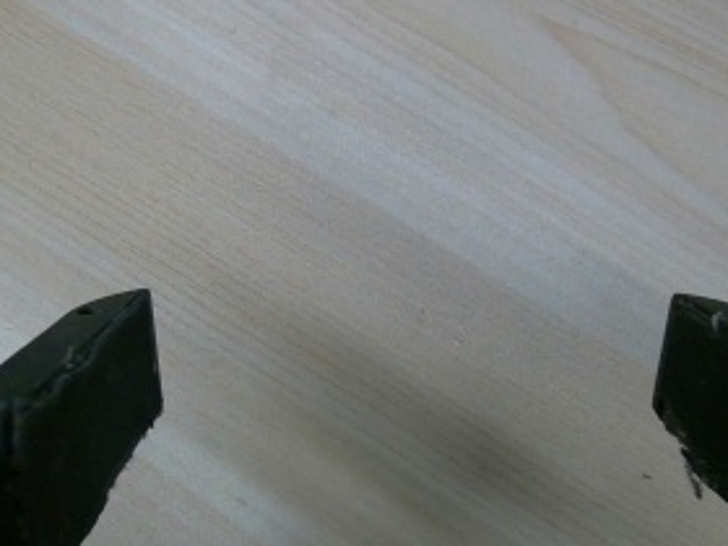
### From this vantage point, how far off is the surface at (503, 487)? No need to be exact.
Looks like 13 centimeters.

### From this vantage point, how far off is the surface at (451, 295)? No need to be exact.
Looks like 14 centimeters.

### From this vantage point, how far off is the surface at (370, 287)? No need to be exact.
Looks like 14 centimeters.

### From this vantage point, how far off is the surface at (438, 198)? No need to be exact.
Looks like 15 centimeters.

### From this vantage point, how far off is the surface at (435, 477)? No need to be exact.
Looks like 13 centimeters.

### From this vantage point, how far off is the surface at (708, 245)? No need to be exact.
Looks like 14 centimeters.

